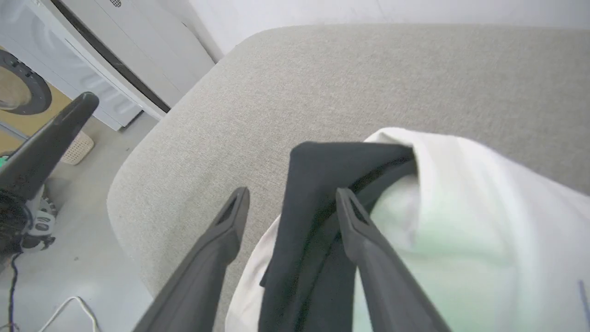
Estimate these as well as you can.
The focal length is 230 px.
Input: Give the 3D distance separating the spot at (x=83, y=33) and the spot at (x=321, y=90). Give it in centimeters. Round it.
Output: Looks like 77 centimeters.
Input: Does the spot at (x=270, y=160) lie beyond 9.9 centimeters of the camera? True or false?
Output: True
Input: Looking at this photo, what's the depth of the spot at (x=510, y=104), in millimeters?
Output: Somewhere near 171 millimeters.
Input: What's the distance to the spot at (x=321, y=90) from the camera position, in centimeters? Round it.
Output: 26 centimeters, roughly.
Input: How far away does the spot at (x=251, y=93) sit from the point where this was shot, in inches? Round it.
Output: Somewhere near 12 inches.
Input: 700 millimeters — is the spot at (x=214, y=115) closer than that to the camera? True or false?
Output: True
